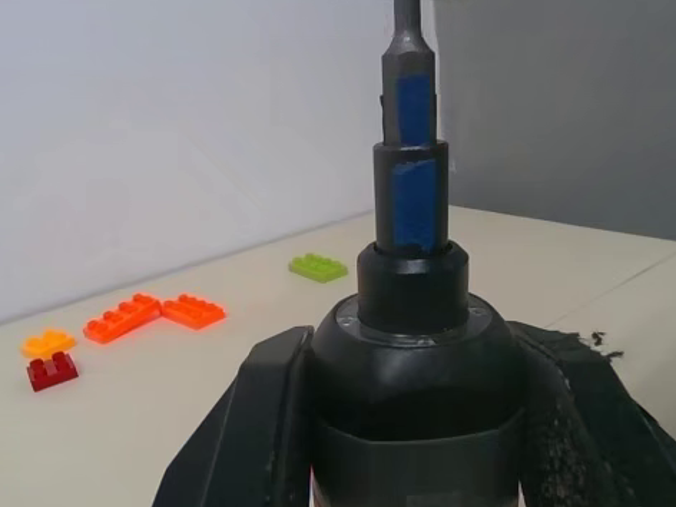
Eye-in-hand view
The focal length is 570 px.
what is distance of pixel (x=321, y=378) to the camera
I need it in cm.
8.2cm
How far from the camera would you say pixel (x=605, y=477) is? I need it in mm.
59mm
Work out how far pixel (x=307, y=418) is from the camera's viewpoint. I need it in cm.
8.3cm
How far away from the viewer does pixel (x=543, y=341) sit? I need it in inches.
3.2in
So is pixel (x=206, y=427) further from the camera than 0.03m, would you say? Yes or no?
yes
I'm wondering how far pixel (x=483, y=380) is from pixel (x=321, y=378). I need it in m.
0.023m
